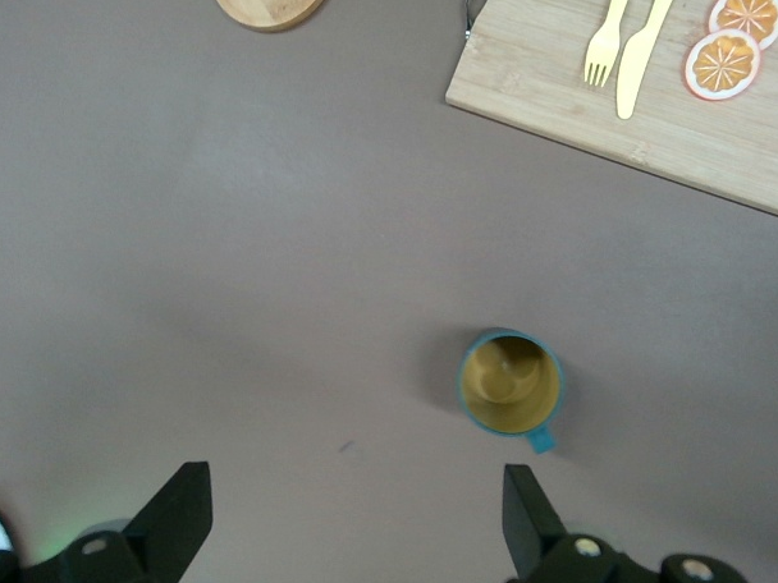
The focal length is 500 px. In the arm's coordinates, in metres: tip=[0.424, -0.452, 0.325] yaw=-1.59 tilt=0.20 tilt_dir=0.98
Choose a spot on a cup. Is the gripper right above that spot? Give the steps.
Cup: pixel (509, 375)
Going straight down, the gripper lands at: (434, 371)
Gap right in the image ~ 0.074 m
Gap up in the image ~ -0.003 m
Image right, in the arm's axes = (cos(yaw), sin(yaw)) = (cos(-1.59), sin(-1.59)) = (-0.019, -1.000)
Image up, in the arm's axes = (-sin(yaw), cos(yaw)) = (1.000, -0.019)
Move = gap right * image right + gap up * image up = 0.074 * (-0.019, -1.000) + (-0.003) * (1.000, -0.019) = (-0.004, -0.074) m
Target = tip + move = (0.424, -0.452) + (-0.004, -0.074) = (0.420, -0.526) m
Distance to move = sqrt((-0.004)**2 + (-0.074)**2) = 0.074 m
Lined up (within 0.02 m)? 0.074 >= 0.02, so no
